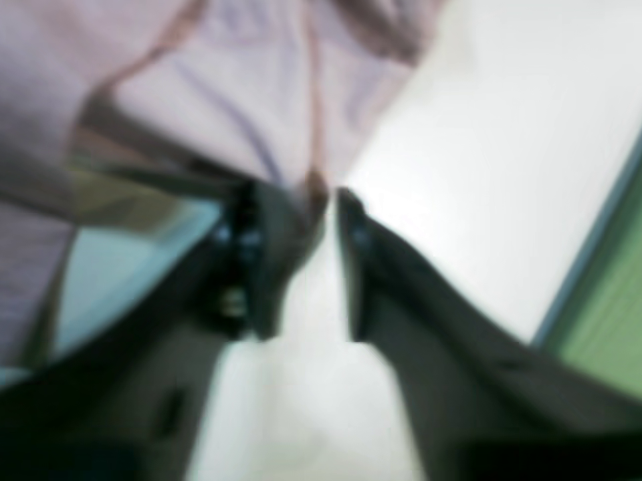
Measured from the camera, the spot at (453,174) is 12.1 centimeters away.
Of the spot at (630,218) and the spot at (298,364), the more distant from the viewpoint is the spot at (630,218).
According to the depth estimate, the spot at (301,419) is 13.2 centimeters from the camera.
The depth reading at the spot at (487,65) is 11.4 centimeters.
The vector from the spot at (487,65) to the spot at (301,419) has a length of 13.3 centimeters.
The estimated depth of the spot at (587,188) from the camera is 13.9 centimeters.
